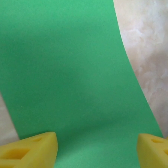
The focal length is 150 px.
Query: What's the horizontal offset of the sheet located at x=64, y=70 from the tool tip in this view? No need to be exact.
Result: Left: 2 cm.
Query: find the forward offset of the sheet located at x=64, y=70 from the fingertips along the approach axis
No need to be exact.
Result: 2 cm.
